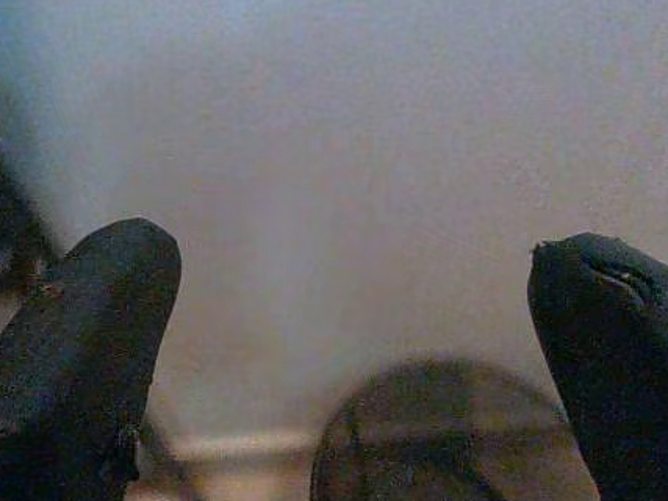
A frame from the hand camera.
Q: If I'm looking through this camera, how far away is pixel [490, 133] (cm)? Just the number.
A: 40.2
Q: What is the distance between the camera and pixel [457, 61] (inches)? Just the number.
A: 14.0
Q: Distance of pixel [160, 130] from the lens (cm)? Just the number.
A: 37.2
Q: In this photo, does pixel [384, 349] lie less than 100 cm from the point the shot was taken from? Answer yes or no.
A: Yes
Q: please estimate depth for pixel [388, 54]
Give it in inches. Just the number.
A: 13.6
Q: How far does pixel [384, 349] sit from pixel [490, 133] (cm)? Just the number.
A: 28.3
